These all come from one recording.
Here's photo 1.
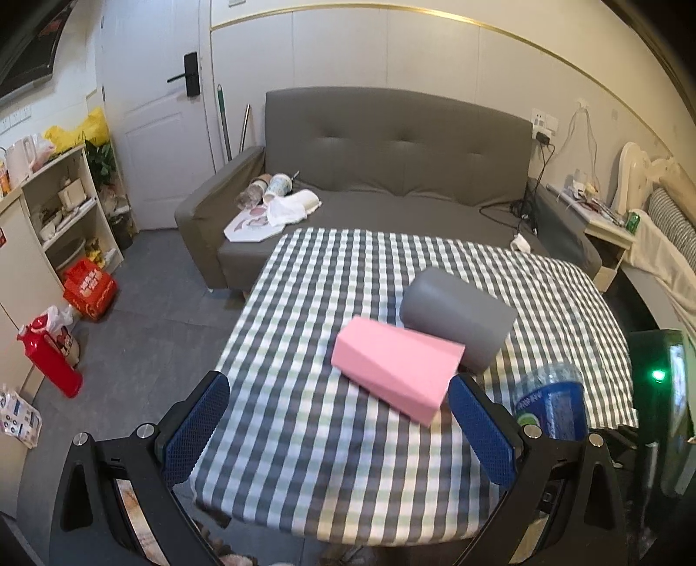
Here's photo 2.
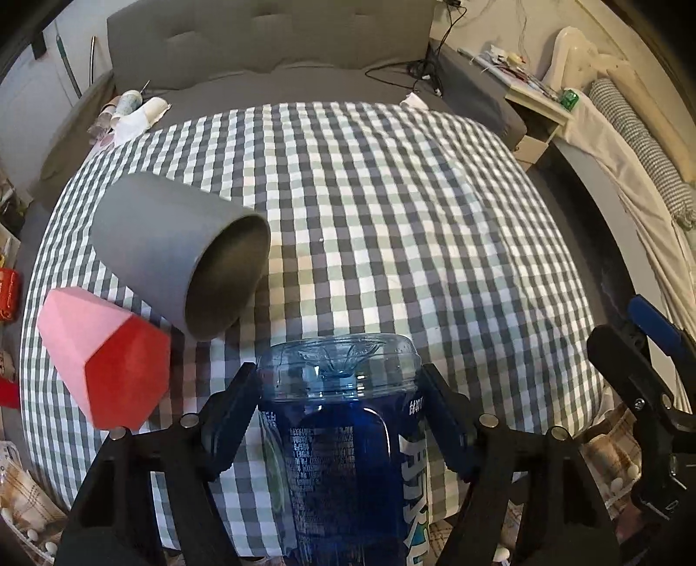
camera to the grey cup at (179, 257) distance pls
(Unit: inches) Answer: around 3.6in
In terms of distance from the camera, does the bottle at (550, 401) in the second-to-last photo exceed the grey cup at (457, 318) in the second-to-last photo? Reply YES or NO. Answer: NO
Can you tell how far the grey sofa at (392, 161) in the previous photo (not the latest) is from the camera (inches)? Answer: around 38.3in
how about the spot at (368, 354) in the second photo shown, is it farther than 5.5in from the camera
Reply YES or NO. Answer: NO
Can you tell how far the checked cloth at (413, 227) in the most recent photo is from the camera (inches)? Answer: around 7.5in
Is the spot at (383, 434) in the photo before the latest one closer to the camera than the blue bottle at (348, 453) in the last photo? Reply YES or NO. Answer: NO
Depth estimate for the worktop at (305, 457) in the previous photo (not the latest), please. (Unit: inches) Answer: around 7.2in
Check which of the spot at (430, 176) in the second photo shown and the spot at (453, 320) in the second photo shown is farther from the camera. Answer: the spot at (430, 176) in the second photo shown
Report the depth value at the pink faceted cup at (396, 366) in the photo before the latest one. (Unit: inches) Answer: around 7.3in
